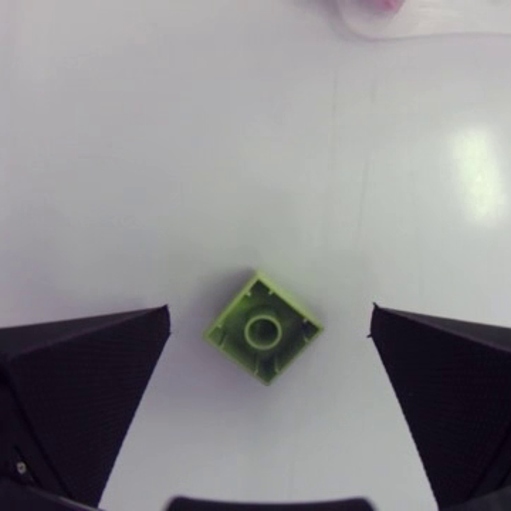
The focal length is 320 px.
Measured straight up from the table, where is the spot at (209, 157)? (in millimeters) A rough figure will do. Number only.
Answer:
0
